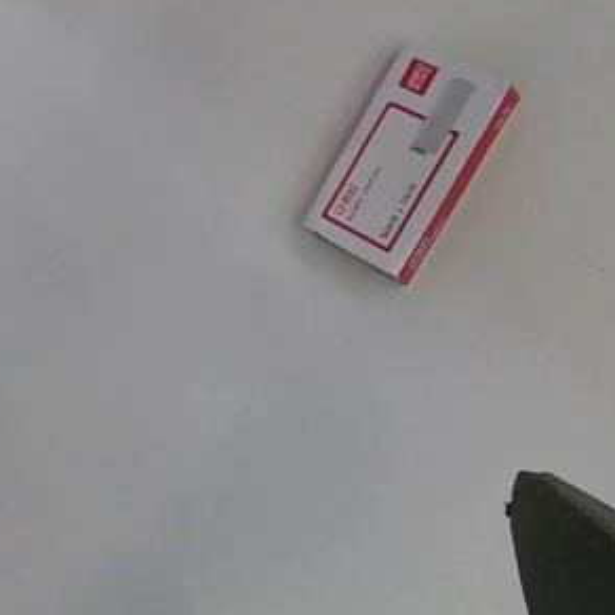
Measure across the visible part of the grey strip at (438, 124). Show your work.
True span ≈ 2.7 cm
Edge pixels: (421, 155), (465, 79)
Span in pixels = √((465 - 421)² + (155 - 79)²) = 88 px
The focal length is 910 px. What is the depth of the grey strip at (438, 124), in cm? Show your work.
Distance from the camera = focal length × true span / span in pixels = 910 × 2.7 / 88 = 27.9 cm
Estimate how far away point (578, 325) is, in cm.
27.1
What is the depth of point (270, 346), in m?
0.31
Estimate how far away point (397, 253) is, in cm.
29.0
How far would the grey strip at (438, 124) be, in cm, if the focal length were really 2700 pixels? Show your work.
Distance from the camera = focal length × true span / span in pixels = 2700 × 2.7 / 88 = 82.8 cm
